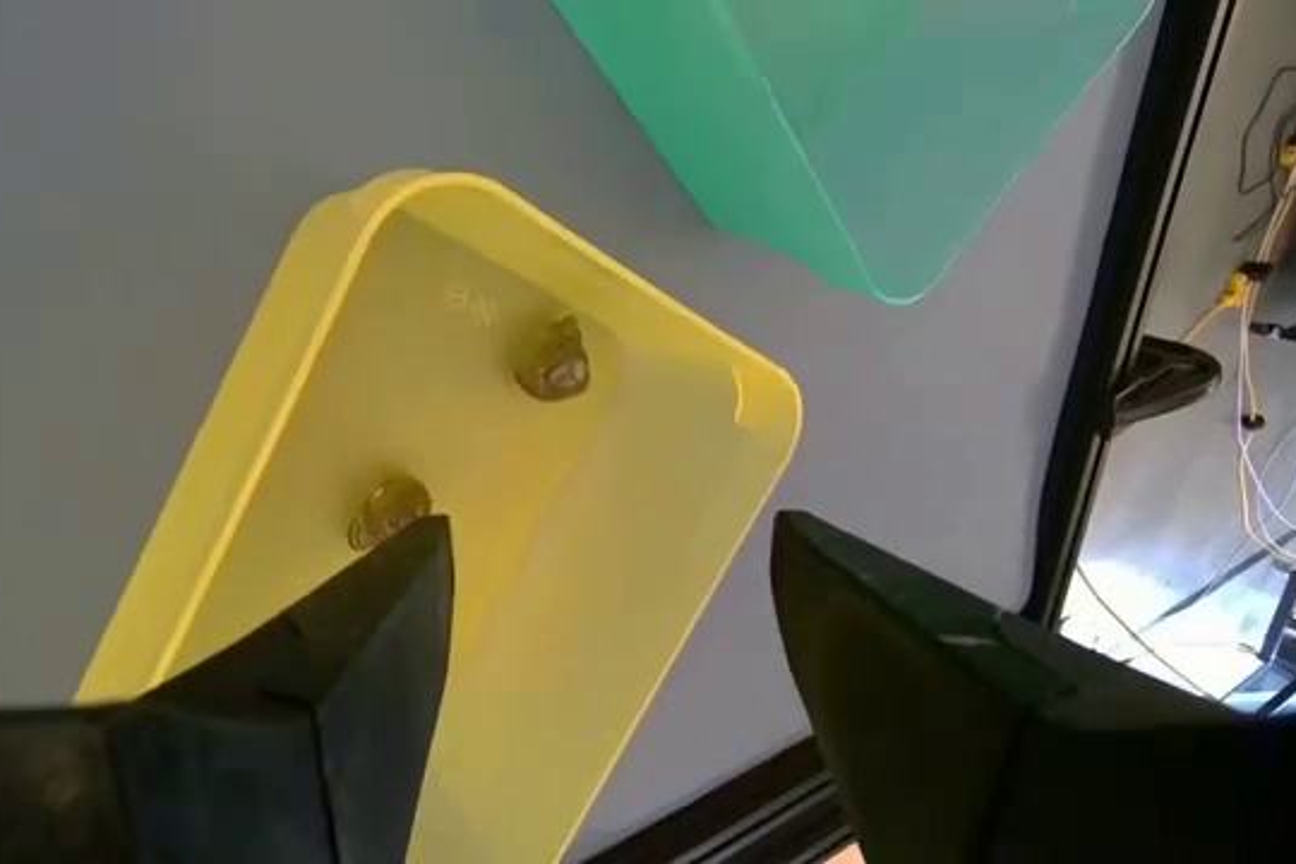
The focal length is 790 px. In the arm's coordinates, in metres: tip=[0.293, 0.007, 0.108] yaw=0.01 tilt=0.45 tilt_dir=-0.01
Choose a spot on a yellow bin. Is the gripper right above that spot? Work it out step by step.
Yellow bin: pixel (493, 529)
Going straight down, the gripper lands at: (383, 360)
Offset right in the image ≈ 0.031 m
Offset up in the image ≈ -0.059 m
Image right, in the arm's axes = (cos(yaw), sin(yaw)) = (cos(0.01), sin(0.01)) = (1.000, 0.010)
Image up, in the arm's axes = (-sin(yaw), cos(yaw)) = (-0.010, 1.000)
Move = offset right × image right + offset up × image up = 0.031 × (1.000, 0.010) + (-0.059) × (-0.010, 1.000) = (0.032, -0.059) m
Target = tip + move = (0.293, 0.007) + (0.032, -0.059) = (0.325, -0.052) m
Distance to move = √(0.032² + (-0.059)²) = 0.067 m
Lined up (within 0.02 m)? 0.067 ≥ 0.02, so no
